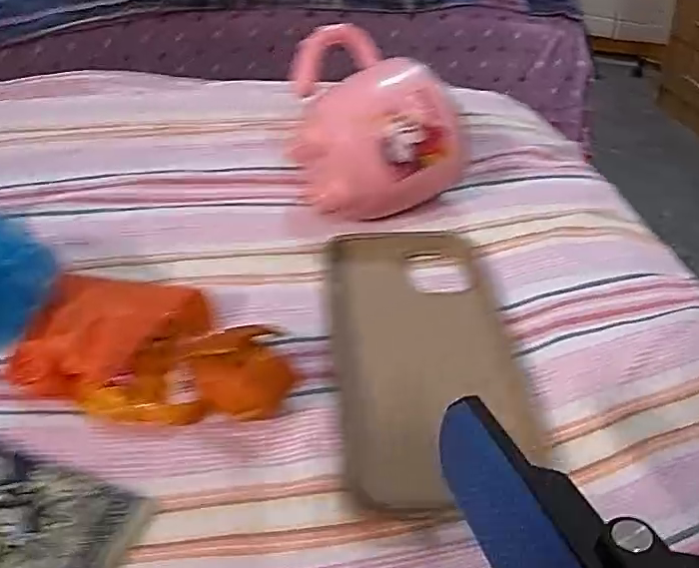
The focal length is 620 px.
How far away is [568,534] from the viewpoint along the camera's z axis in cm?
7.7

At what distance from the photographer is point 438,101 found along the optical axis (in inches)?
11.68

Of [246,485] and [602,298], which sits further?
[602,298]

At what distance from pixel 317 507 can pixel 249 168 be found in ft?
0.68

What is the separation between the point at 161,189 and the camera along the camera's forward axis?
1.050ft

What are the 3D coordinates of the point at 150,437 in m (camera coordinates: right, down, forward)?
(-0.068, 0.055, 0.205)

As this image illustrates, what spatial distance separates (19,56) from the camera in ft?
2.32

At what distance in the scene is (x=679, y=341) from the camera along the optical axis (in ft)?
0.86

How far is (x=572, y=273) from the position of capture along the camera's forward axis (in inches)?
11.62

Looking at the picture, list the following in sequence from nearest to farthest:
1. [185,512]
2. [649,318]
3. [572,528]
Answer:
[572,528] → [185,512] → [649,318]

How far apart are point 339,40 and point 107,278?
0.566 feet

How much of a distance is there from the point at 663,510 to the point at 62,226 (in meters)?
0.30

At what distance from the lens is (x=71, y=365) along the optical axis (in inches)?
8.16

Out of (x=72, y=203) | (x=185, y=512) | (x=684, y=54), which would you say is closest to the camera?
(x=185, y=512)

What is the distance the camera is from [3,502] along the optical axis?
6.37 inches

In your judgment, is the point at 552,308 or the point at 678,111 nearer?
the point at 552,308

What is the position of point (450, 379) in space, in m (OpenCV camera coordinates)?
(0.041, 0.037, 0.240)

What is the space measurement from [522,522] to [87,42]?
32.38 inches

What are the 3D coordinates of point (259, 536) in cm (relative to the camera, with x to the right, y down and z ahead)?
(-2.5, 8.0, 18.2)

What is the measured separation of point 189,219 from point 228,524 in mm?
172

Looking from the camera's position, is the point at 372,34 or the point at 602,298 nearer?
the point at 602,298

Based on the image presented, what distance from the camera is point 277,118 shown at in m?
0.38

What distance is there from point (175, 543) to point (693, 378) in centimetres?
22.5
